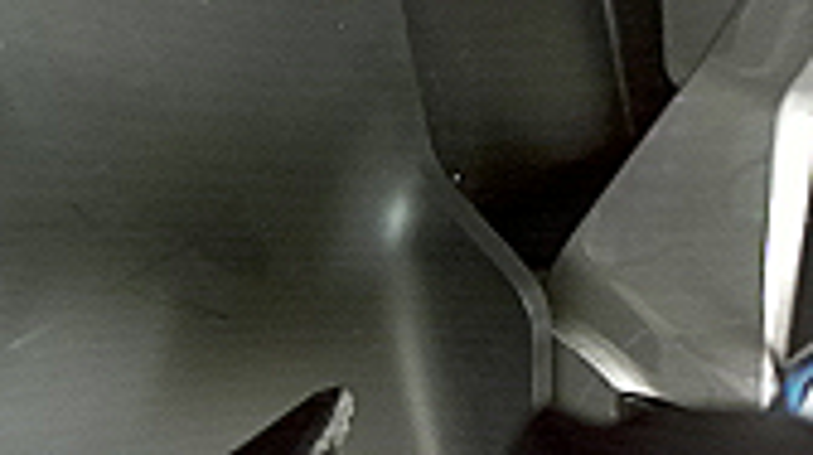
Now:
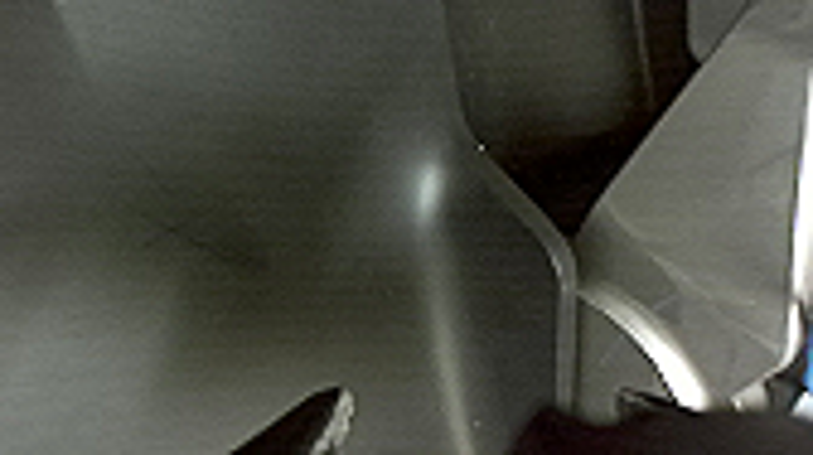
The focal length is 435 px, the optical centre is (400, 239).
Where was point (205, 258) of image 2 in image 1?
[156, 302]
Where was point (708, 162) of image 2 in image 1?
[678, 200]
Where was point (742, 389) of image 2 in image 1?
hidden
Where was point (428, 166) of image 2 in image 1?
[397, 197]
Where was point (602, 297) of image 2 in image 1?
[573, 336]
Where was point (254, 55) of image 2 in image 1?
[209, 90]
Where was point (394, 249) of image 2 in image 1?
[361, 284]
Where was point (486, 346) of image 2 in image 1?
[458, 382]
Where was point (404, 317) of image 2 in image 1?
[372, 353]
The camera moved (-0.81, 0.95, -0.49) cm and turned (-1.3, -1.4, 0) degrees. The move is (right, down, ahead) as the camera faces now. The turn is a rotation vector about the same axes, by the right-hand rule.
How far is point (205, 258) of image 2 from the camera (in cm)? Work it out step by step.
Match in image 1: (156, 302)
Lens distortion: small
Without the rotation = (156, 302) rotated by (1.3, 1.4, 0) degrees = (170, 291)
Parallax in x = 170 - 205 = -35 px
Pixels from centre = 170 - 400 = -230 px
Depth = (focal length * move right - pixels from centre * move ahead) / parallax = (435 * (-0.81) - (-230) * (-0.49)) / (-35) = (-352.35 - 112.7) / (-35) = -465.05 / (-35) = 13.3 cm
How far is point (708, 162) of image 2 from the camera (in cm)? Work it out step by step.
Match in image 1: (678, 200)
Lens distortion: small
Without the rotation = (678, 200) rotated by (1.3, 1.4, 0) degrees = (694, 189)
Parallax in y = 189 - 162 = 27 px
Pixels from centre = 189 - 239 = -50 px
Depth = (focal length * move down - pixels from centre * move ahead) / parallax = (435 * 0.95 - (-50) * (-0.49)) / 27 = (413.25 - 24.5) / 27 = 388.75 / 27 = 14.4 cm
